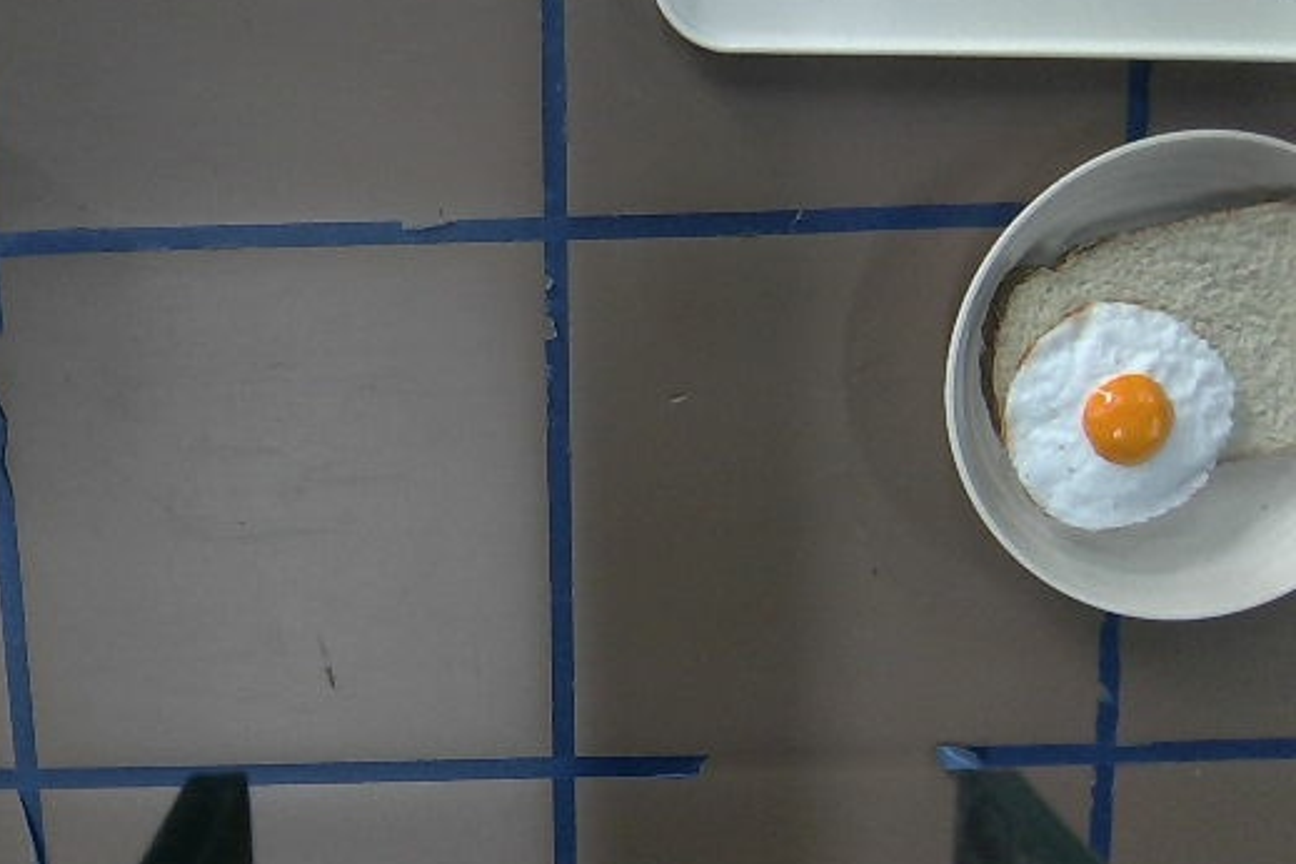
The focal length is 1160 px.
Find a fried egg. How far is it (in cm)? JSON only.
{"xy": [1122, 395], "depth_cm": 45.7}
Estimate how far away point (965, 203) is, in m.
0.481
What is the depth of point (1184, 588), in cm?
48.5
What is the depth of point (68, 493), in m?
0.501
